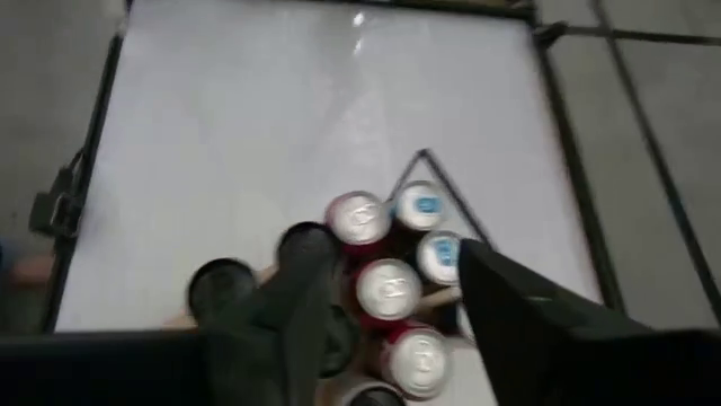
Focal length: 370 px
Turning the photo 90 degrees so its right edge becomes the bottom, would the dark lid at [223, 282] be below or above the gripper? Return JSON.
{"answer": "above"}
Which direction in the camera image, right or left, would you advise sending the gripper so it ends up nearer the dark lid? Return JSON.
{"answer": "left"}
